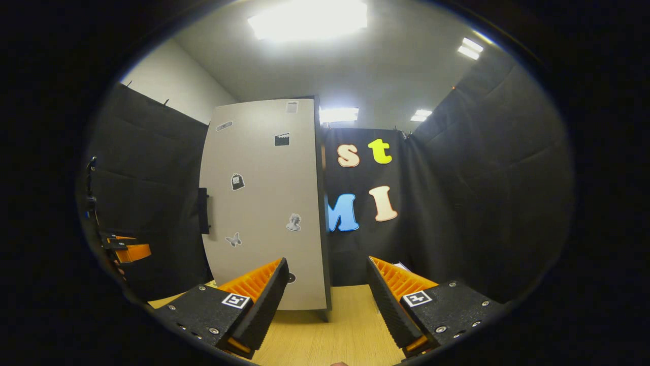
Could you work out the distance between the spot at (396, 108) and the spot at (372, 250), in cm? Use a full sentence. As the crow flies, the spot at (396, 108) to the spot at (372, 250) is 290.9 centimeters.
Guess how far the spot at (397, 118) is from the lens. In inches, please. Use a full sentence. From the lens, the spot at (397, 118) is about 116.1 inches away.
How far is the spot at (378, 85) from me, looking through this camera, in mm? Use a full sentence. Seen from the camera, the spot at (378, 85) lies at a depth of 1987 millimeters.
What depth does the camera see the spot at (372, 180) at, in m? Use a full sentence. The spot at (372, 180) sits 1.276 meters from the camera.
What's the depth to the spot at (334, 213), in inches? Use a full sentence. The spot at (334, 213) is at a depth of 47.0 inches.
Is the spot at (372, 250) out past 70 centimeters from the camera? Yes.
